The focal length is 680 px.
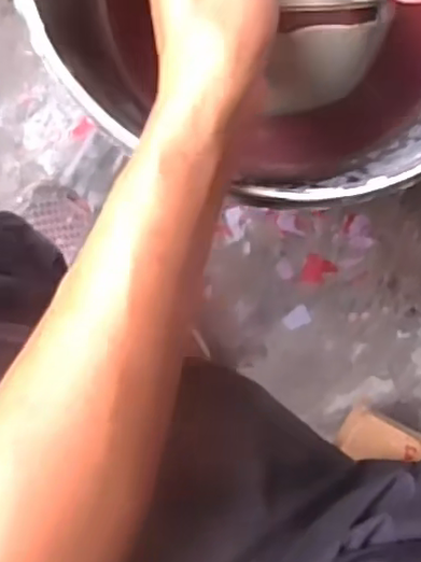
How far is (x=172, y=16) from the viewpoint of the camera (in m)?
0.312

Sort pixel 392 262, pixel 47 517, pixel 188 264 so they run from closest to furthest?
pixel 47 517 < pixel 188 264 < pixel 392 262

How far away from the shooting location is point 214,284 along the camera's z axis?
0.742 meters

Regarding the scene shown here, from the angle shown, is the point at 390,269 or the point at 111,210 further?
the point at 390,269

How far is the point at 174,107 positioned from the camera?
30.6 centimetres

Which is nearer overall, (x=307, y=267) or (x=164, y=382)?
(x=164, y=382)

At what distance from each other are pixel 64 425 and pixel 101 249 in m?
0.076

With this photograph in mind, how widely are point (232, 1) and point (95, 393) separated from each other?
183 mm

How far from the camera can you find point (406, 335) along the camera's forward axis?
733 mm

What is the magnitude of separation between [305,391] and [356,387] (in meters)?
0.058

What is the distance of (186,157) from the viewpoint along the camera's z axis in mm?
303

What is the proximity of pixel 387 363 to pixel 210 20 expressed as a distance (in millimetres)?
522

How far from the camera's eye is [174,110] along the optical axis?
0.306 metres

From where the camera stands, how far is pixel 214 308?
747 mm

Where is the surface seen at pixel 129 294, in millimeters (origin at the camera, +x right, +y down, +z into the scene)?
(-34, 5, 304)

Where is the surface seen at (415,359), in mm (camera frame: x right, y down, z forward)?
(227, 86, 735)

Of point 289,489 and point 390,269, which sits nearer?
point 289,489

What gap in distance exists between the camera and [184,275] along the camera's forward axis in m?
0.322

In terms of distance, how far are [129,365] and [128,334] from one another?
14mm

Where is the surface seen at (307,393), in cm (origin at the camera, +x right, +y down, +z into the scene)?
(10.9, 12.4, 75.2)

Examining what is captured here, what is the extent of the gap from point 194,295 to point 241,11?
13.3 cm

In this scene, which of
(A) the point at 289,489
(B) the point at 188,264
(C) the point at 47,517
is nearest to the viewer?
(C) the point at 47,517

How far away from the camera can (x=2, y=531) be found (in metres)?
0.284
